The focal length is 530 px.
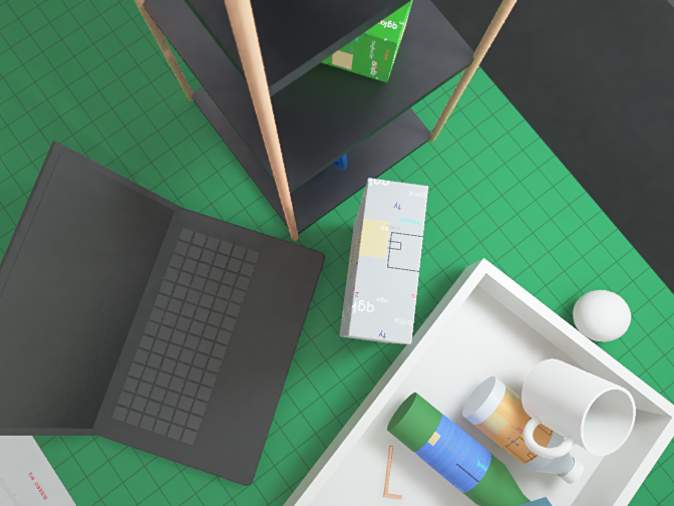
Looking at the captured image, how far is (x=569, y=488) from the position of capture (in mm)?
687

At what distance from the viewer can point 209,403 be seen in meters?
0.68

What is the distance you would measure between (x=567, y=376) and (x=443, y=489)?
8.80 inches

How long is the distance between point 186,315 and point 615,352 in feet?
1.90

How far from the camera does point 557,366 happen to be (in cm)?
61.5

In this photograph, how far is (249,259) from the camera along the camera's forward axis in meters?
0.71

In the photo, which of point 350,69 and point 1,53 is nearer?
point 350,69

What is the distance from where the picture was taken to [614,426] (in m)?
0.59

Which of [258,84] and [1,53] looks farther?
[1,53]

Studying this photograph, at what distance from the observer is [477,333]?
0.71 m

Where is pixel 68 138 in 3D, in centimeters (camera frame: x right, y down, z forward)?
(-38.5, -16.4, 74.3)

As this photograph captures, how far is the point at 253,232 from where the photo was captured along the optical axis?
0.72m

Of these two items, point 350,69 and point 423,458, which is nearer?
point 350,69

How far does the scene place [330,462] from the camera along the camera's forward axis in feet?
2.01

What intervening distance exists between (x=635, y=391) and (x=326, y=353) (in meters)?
0.38

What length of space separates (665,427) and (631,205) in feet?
1.50

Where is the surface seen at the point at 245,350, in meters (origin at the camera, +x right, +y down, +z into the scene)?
(-0.122, 0.129, 0.692)
